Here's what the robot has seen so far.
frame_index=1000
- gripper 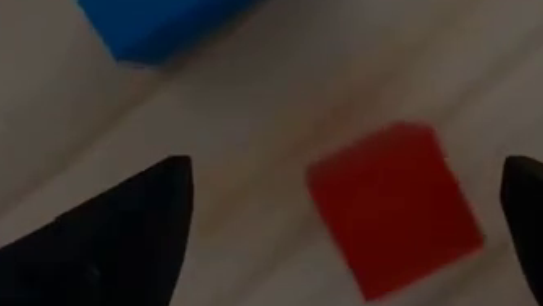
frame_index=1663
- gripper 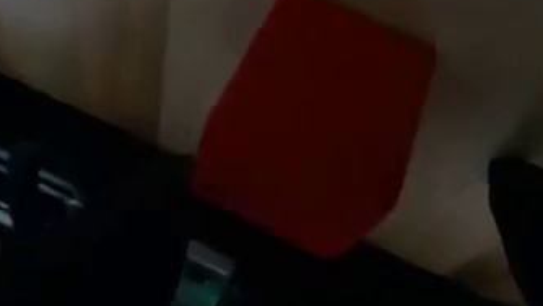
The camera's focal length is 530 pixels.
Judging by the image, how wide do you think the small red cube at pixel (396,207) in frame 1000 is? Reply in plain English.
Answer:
2.9 cm or so.
